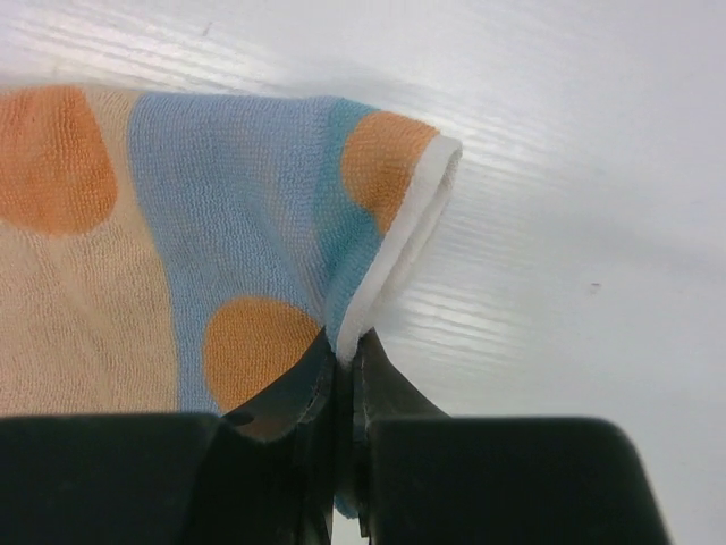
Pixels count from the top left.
* **3D distance between point (621,24) and point (441,234):** 9.0 centimeters.
* **distance from camera to point (621,24):** 14.6 centimeters.
* **lens-to-point (48,212) distance:** 13.5 centimeters.
* **depth of point (373,377):** 9.5 centimeters.
